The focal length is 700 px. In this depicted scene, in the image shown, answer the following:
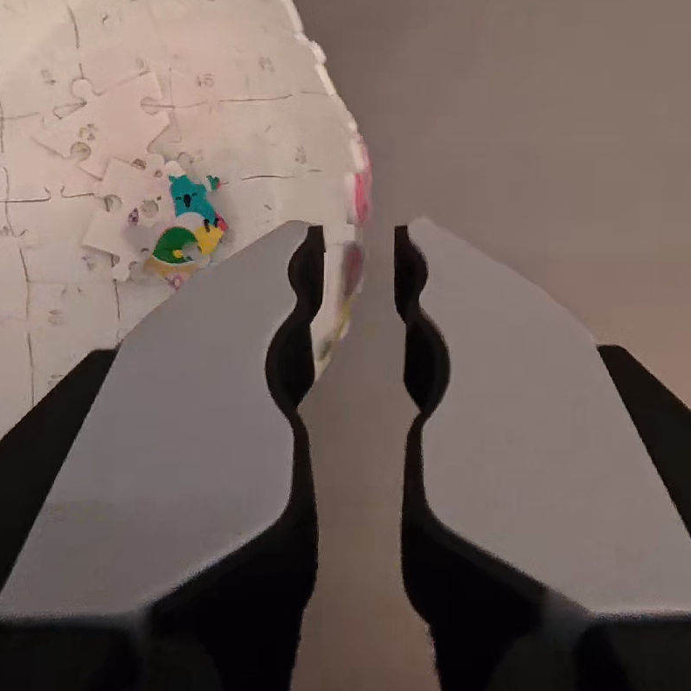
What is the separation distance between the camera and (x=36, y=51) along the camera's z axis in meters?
0.178

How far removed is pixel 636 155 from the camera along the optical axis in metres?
0.216

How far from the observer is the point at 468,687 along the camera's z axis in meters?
0.226

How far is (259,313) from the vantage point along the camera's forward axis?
103mm

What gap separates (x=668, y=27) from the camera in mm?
213

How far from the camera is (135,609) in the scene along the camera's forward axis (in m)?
0.068

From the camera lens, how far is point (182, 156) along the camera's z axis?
0.660ft

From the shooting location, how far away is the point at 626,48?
0.703 ft

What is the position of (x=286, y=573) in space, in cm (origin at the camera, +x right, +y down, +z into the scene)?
(-0.6, 2.3, 7.6)

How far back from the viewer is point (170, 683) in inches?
2.44
